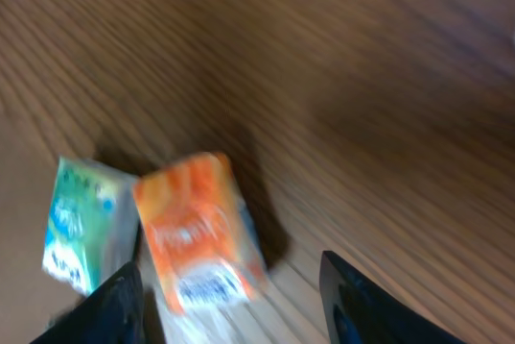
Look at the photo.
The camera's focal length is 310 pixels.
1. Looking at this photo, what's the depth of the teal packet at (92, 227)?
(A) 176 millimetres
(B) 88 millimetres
A
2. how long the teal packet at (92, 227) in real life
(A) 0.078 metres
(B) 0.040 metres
A
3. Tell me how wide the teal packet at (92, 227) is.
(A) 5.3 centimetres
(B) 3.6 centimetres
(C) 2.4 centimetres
A
